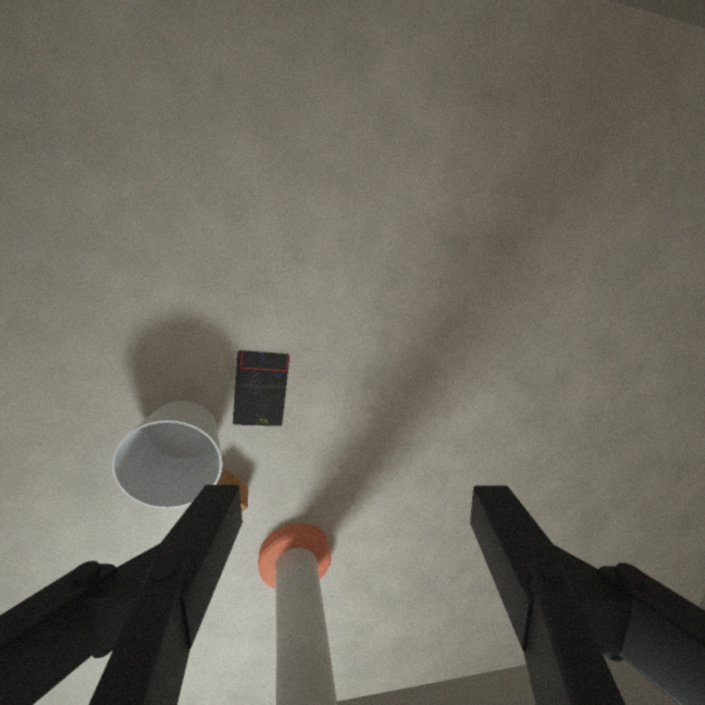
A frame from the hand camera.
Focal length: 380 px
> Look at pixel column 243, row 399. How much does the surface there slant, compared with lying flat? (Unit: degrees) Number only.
0
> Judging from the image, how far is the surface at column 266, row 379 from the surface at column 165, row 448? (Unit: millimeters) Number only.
130
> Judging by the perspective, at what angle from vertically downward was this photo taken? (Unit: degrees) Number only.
22
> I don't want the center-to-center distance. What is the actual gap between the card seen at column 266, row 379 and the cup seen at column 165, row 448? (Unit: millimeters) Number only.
16
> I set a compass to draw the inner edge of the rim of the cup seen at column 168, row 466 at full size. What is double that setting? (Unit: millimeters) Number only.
88
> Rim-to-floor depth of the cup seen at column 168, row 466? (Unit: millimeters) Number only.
64
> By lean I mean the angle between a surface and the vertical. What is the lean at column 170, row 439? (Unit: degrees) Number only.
90
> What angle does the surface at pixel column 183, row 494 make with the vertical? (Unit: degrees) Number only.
10
